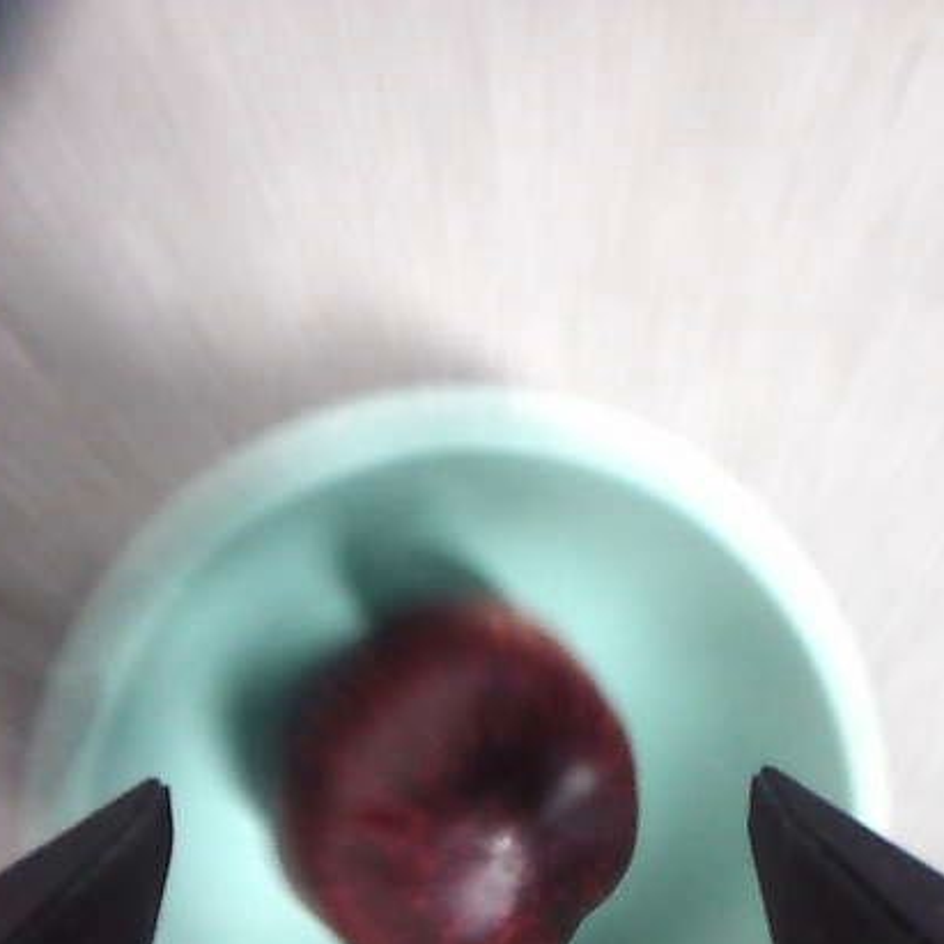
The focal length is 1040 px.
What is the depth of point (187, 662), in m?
0.172
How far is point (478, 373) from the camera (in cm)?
20.1
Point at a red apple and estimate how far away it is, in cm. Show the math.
Position in the image: (460, 793)
Opposite edges: (343, 935), (570, 658)
Span in the image = sqrt((570 - 343)^2 + (935 - 658)^2) = 358 px
Physical span: about 5.1 cm
Depth = focal length * physical span / span in the image = 1040 * 5.1 / 358 = 14.8 cm
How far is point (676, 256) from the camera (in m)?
0.205
